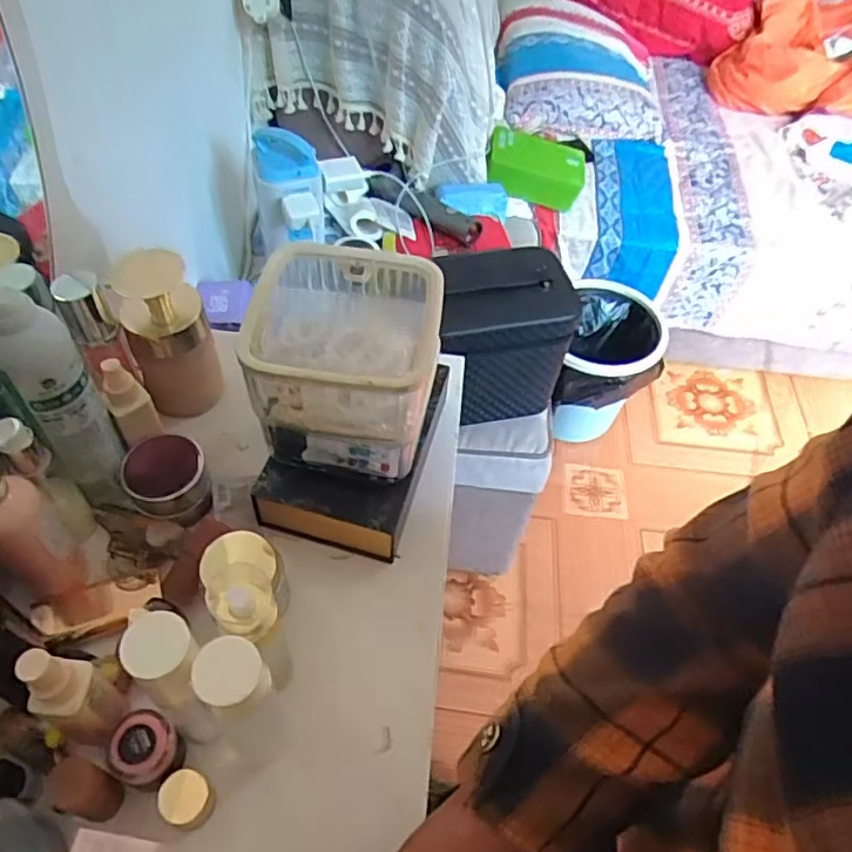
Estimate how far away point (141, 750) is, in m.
0.45
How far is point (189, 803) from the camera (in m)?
0.45
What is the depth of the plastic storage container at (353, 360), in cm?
53.9
